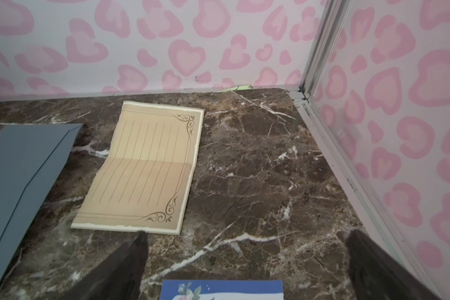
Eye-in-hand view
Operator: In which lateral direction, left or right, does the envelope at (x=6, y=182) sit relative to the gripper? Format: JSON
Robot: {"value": "left"}
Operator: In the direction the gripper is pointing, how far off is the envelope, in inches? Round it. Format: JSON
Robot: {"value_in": 5}
